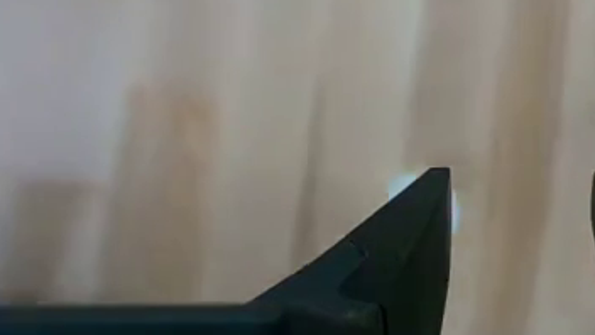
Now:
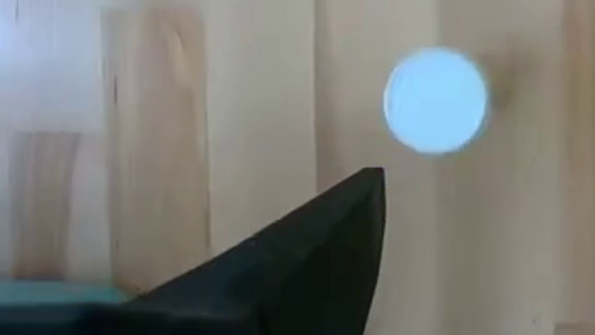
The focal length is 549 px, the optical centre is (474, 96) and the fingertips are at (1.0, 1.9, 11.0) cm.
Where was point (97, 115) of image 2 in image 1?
[107, 170]
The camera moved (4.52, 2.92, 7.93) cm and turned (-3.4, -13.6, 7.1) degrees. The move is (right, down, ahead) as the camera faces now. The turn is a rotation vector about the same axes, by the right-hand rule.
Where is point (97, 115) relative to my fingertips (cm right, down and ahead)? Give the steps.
Same point in image 1: (107, 170)
Lens distortion: small
With the camera's turn undone = (107, 170) rotated by (3.4, 13.6, -7.1) degrees = (282, 162)
Shift in x = 282 − 97 = 185 px
Pixels from centre = 282 − 474 = -192 px
Depth = (focal length × move right − pixels from centre × move ahead) ÷ shift = (549 × 4.52 − (-192) × 7.93) ÷ 185 = (2481.48 − (-1522.56)) ÷ 185 = 4004.04 ÷ 185 = 21.6 cm
Right of the camera ≈ -15.0 cm
Down from the camera ≈ 0.8 cm
Offset = (right, down, depth) − fingertips = (-15.0, 0.8, 21.6) − (1.0, 1.9, 11.0) = (-16.0, -1.1, 10.6) cm
Between the fingers? no
